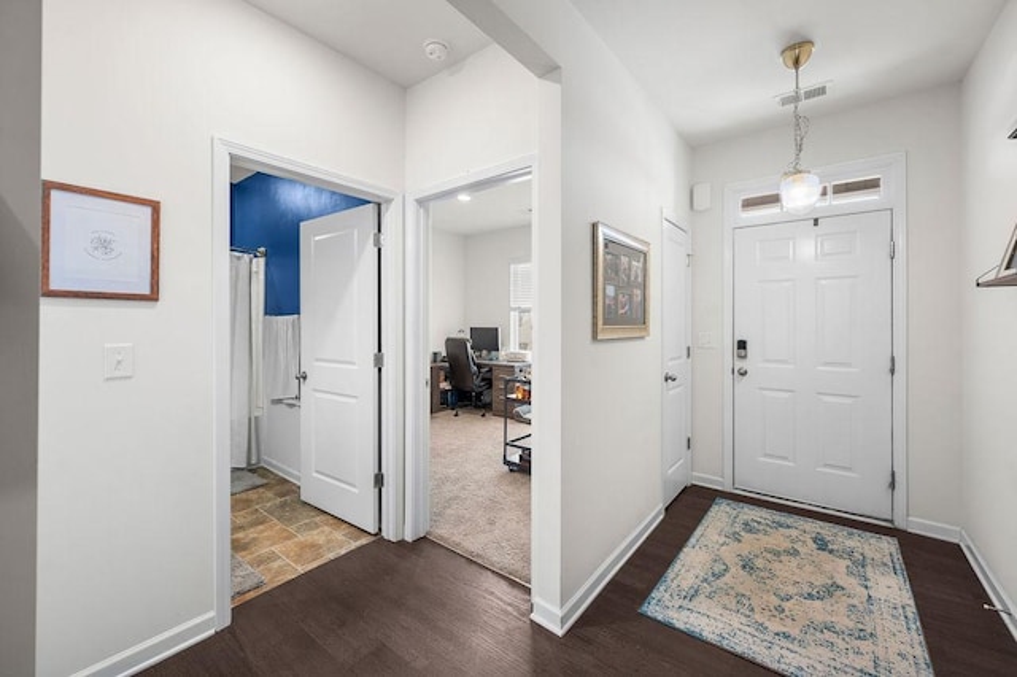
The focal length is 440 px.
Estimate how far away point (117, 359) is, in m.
1.629
